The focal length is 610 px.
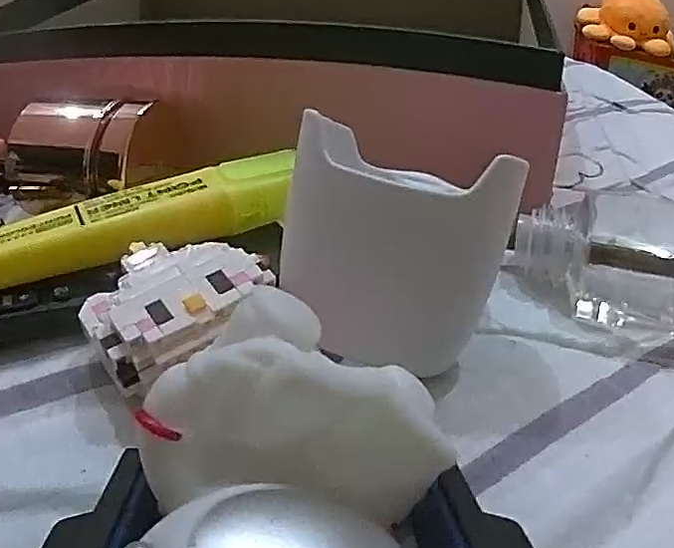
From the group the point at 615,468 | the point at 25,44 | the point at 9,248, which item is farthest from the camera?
the point at 25,44

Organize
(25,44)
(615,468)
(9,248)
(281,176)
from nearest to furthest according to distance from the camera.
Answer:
(615,468), (9,248), (281,176), (25,44)

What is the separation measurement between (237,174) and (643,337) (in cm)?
12.6

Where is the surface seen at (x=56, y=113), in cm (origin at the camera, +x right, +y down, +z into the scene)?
(-9.4, -5.6, 18.9)

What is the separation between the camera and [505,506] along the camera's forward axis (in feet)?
0.37

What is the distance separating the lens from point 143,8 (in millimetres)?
417

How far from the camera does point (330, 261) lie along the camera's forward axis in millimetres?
136

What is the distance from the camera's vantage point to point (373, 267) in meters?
0.13

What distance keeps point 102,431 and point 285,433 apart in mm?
61

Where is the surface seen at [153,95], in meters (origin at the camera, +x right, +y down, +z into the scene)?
(-0.068, -0.068, 0.217)

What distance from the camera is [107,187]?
0.603ft

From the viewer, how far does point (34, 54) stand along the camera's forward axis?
218 mm

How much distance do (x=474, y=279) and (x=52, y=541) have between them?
0.10m

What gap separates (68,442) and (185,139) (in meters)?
0.14

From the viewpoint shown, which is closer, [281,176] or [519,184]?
[519,184]

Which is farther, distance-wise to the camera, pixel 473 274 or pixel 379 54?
pixel 379 54

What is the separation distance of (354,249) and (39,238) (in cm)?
8.6

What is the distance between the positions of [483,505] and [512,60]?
0.443ft

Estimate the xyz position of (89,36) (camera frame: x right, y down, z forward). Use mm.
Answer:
(-92, -92, 209)

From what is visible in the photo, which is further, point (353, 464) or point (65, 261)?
point (65, 261)

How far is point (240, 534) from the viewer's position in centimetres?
7.9

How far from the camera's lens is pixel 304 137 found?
143mm

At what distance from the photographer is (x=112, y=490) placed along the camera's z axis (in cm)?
9.0
